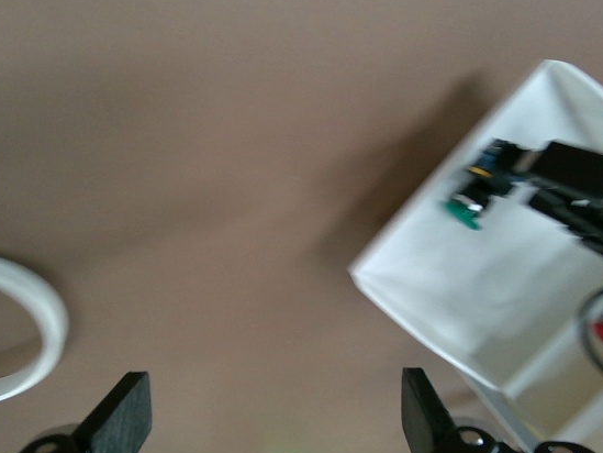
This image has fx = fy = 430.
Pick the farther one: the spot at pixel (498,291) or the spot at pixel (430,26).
spot at pixel (498,291)
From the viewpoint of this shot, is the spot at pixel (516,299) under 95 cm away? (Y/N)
Y.
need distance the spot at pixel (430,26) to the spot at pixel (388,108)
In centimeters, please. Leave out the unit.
8.2
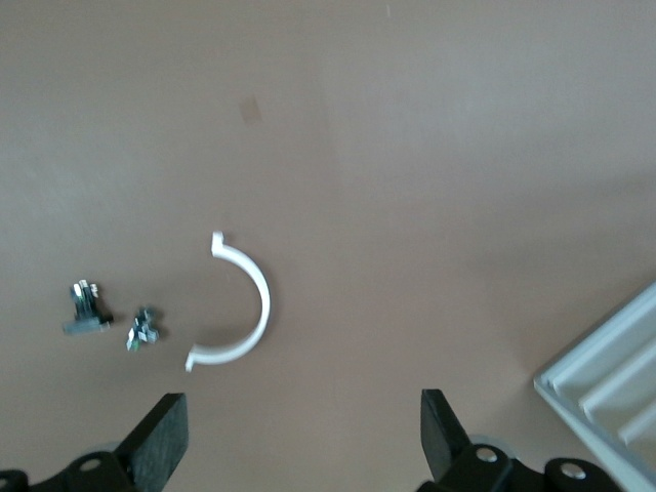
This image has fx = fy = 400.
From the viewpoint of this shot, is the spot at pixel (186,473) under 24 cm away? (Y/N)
N.
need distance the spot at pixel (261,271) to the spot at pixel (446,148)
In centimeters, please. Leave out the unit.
30.0
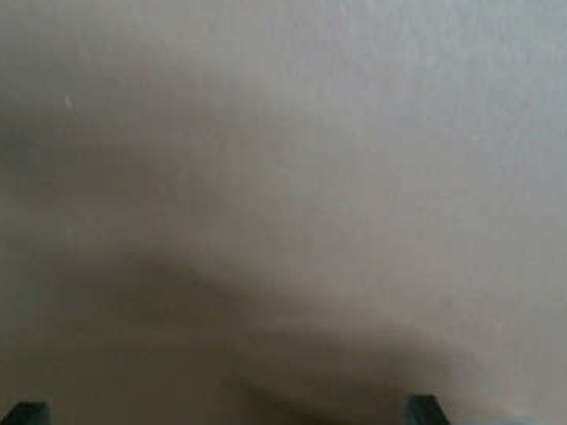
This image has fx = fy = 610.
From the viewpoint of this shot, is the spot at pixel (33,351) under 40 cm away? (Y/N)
Y.
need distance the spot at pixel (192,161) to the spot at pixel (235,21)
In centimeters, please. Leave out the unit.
4.8
